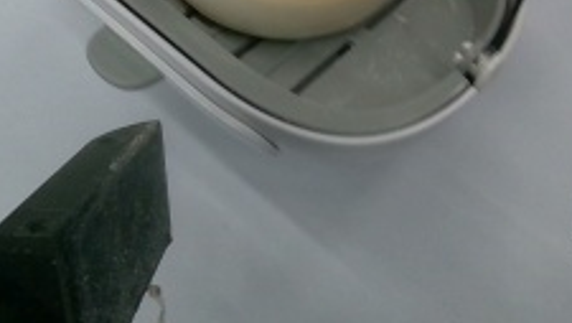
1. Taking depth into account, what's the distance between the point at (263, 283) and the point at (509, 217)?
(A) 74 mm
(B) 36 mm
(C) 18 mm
A
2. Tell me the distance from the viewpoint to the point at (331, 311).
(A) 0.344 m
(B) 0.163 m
B
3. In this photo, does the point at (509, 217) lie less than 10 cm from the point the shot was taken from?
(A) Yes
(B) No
B
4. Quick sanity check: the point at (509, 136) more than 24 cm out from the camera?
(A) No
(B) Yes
A
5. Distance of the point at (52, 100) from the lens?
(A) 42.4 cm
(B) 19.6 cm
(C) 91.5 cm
B
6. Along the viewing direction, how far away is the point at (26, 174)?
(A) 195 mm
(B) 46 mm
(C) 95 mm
A
